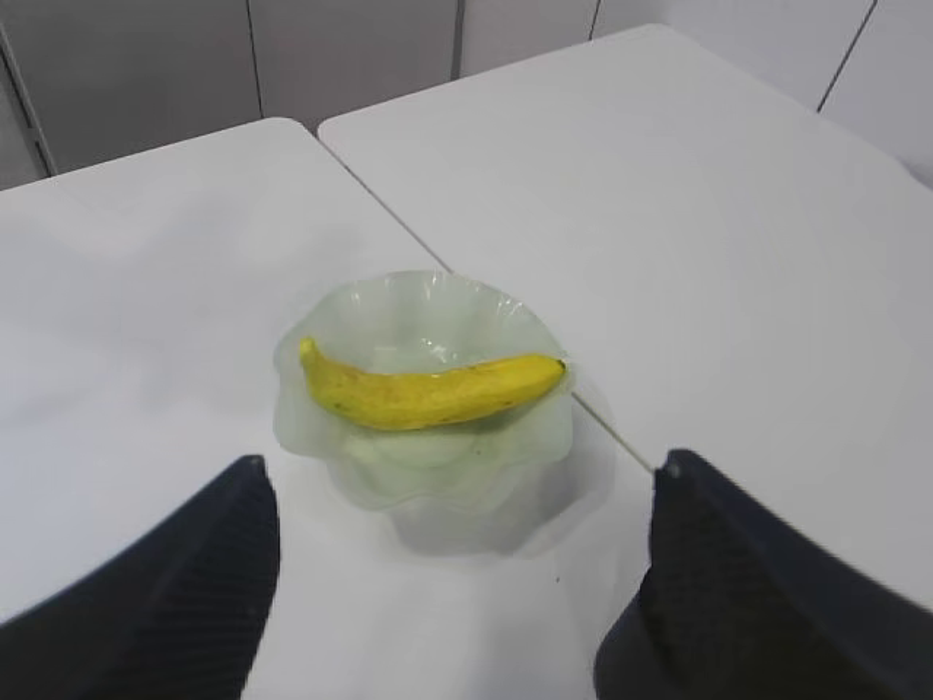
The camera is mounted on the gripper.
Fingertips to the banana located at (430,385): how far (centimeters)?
37.3cm

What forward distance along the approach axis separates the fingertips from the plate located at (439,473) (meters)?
0.303m

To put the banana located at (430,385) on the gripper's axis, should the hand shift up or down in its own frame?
down

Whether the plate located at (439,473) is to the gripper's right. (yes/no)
no

